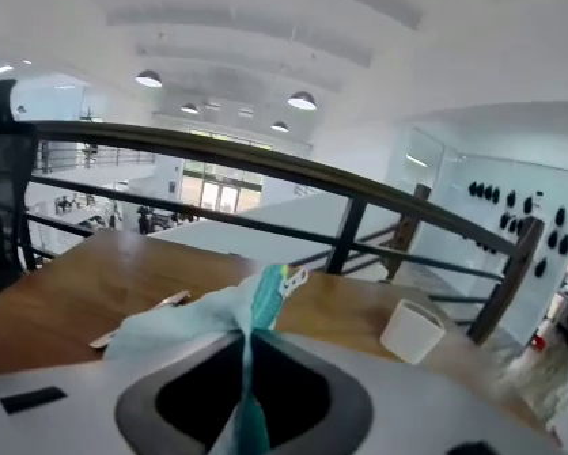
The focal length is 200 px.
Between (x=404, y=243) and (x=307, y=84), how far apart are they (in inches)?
178.50

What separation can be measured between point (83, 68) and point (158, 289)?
19.261 ft

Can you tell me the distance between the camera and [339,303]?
449 mm

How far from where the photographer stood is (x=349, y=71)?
3788 mm

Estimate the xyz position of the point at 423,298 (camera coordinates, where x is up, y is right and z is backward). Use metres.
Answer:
(-0.224, 0.455, -0.598)

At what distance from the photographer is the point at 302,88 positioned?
494.8 cm

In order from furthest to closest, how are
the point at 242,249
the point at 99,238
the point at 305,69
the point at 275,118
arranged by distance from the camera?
the point at 275,118
the point at 305,69
the point at 242,249
the point at 99,238

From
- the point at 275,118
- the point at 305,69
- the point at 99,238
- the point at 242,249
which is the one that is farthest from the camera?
the point at 275,118

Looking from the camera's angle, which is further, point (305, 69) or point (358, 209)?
point (305, 69)

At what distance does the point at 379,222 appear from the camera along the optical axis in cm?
245.6

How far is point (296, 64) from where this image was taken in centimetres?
392.6

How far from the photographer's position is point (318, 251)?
2.425 m

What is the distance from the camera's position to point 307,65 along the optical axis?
392.1 centimetres

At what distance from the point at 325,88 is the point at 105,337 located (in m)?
6.037

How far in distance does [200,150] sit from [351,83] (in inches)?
205.19

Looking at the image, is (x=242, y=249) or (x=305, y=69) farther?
(x=305, y=69)

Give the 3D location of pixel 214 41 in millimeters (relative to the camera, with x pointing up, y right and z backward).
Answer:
(4076, -1346, -3319)

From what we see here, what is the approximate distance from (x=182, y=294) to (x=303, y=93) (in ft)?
13.305

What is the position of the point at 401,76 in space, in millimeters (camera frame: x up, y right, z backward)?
(2288, 1907, -2598)

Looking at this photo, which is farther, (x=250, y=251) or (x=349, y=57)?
(x=349, y=57)

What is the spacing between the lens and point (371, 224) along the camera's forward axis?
96.24 inches

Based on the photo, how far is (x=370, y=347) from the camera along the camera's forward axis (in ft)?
1.113

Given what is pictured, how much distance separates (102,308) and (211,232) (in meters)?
2.039
